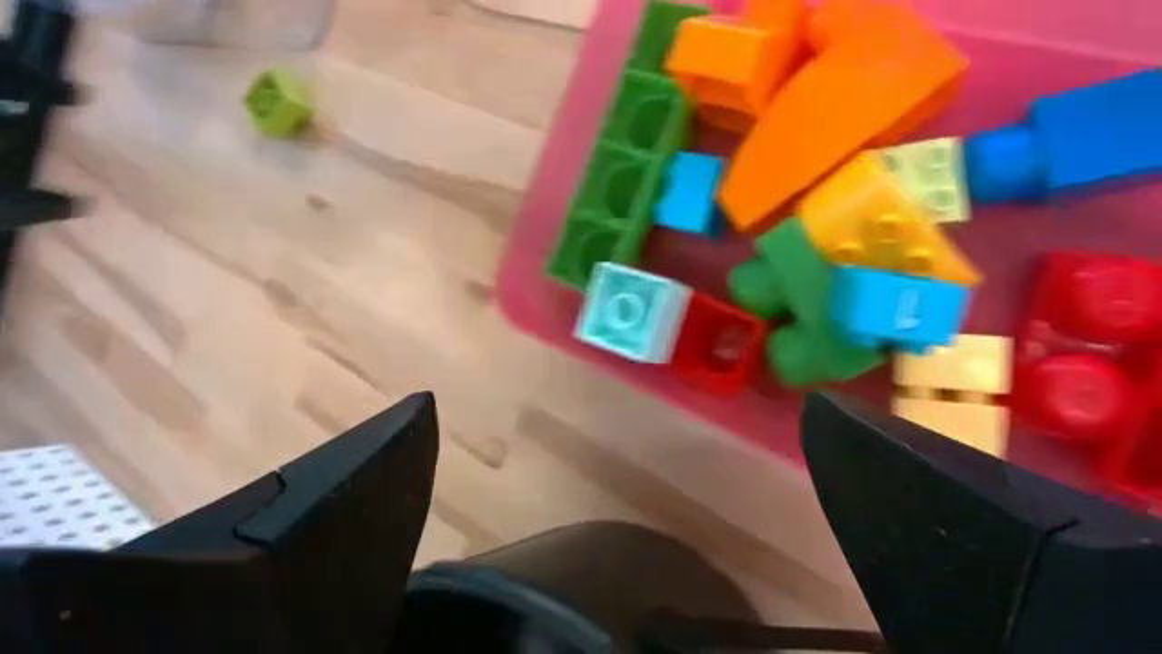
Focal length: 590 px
Working right-to-left across the frame, which of the pale yellow block at (974,424) and the light blue block at (636,300) gets handled last, the light blue block at (636,300) or the pale yellow block at (974,424)?
the light blue block

Would denying that the light blue block at (636,300) is to the right of the pale yellow block at (974,424) be a mistake?
no

Sliding a ruler held flat across the picture from its bottom edge upward, which of the light blue block at (636,300) or the pale yellow block at (974,424) does the ruler reach first?
the pale yellow block

The small light-blue block at (897,309) would end up on which side, left or right, if the picture were turned through 180°?
left

